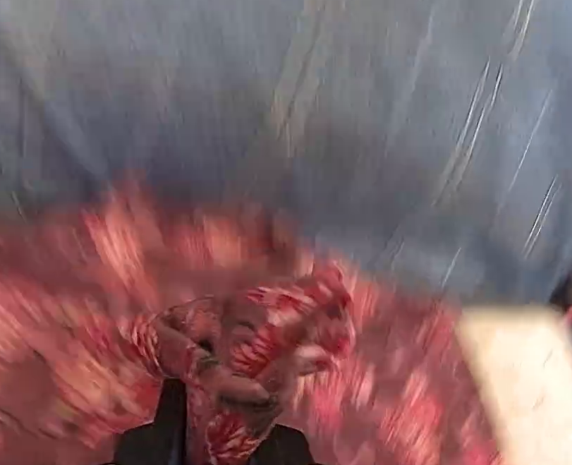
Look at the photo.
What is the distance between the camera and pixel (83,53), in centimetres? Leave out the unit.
19.6

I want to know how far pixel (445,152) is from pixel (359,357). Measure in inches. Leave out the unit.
6.6

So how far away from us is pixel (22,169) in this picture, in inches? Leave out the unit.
8.8

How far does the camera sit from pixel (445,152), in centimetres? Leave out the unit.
31.4

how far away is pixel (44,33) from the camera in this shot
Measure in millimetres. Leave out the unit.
180

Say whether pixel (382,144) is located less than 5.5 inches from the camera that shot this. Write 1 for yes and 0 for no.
0

